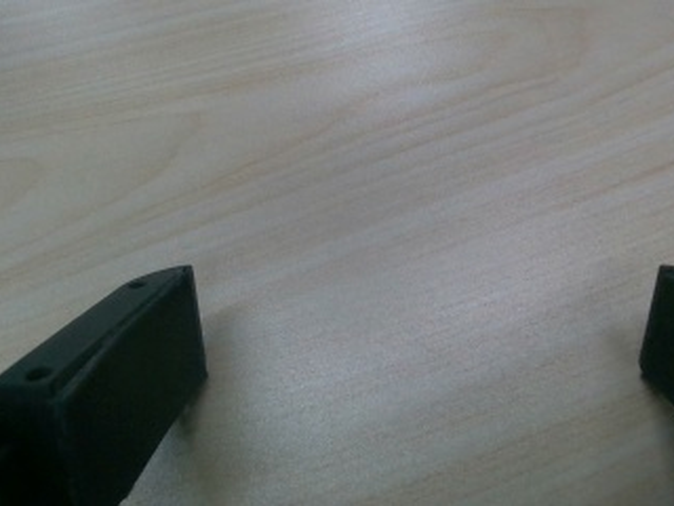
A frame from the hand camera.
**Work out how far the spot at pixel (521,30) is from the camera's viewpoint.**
14.2 cm.

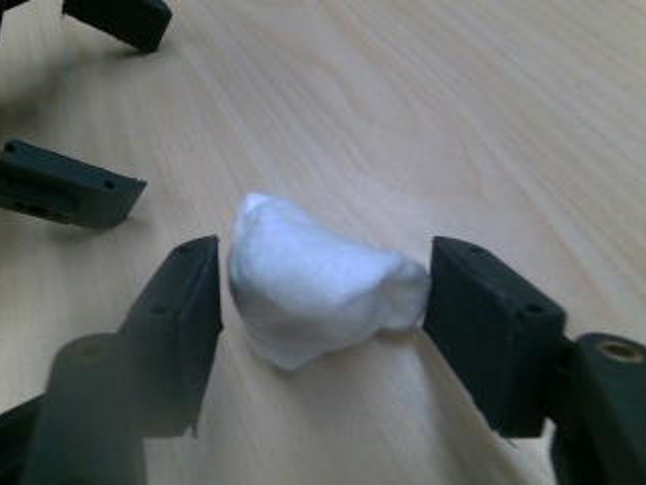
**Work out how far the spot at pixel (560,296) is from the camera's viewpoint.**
11.8 cm.

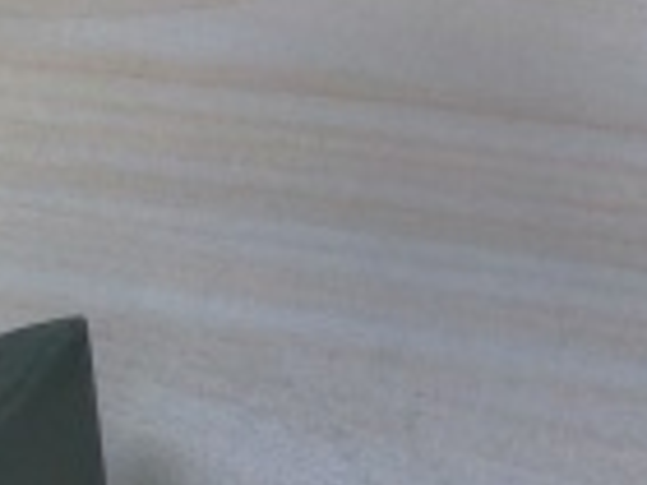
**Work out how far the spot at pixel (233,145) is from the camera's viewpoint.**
12.9 cm.

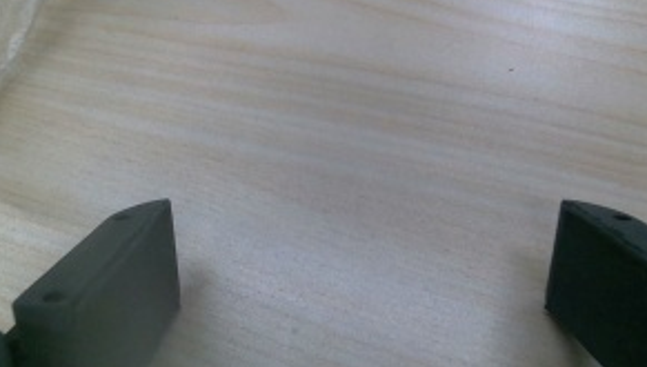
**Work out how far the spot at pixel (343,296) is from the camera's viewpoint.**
10.4 cm.

